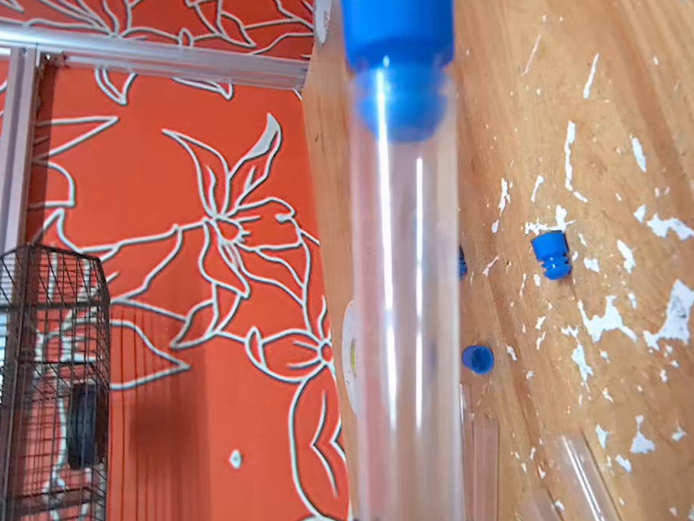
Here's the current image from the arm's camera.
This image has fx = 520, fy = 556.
- the surface at [551, 290] depth from viewpoint: 10.1 in.
- the surface at [75, 201]/the surface at [88, 415] farther from lens: The surface at [75, 201].
- larger camera distance the surface at [683, 99] or the surface at [621, 253]: The surface at [621, 253].
- depth at the surface at [135, 180]: 32.1 in.
